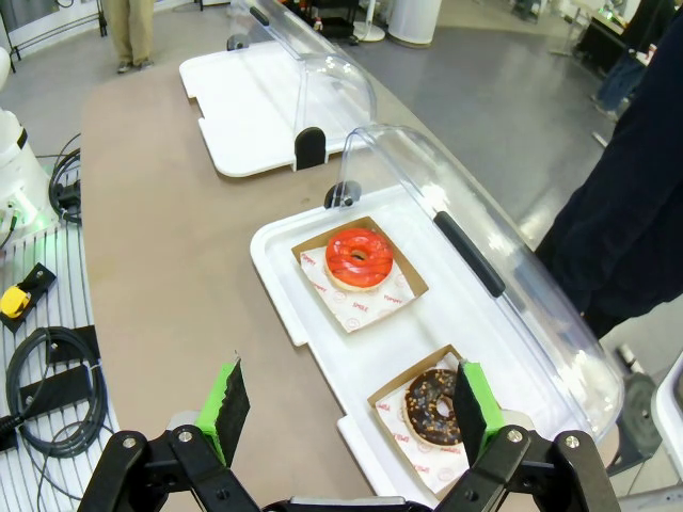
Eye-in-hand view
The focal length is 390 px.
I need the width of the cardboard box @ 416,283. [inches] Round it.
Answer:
5 inches
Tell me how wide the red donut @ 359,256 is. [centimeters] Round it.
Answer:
9 centimeters
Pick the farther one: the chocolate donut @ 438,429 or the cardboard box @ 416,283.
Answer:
the cardboard box
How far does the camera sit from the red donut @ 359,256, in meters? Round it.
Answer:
0.51 meters
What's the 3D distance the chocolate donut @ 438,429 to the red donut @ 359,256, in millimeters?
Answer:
240 millimeters
